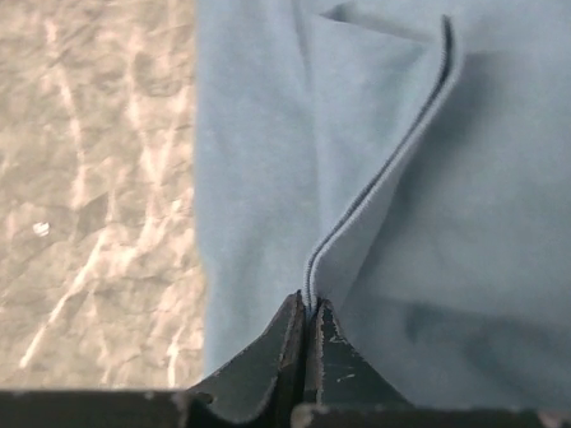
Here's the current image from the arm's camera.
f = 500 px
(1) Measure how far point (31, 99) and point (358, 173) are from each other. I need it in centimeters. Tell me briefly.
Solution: About 16.4 cm.
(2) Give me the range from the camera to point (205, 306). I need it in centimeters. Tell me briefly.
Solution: The depth is 20.3 cm.
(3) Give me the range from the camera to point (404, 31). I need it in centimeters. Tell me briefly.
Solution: It's about 16.5 cm away.
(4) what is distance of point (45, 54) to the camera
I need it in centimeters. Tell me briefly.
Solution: Estimated at 23.8 cm.
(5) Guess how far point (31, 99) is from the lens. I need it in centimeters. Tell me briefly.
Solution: Roughly 24.1 cm from the viewpoint.
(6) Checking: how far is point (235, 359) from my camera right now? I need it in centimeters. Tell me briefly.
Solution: 9.6 cm.
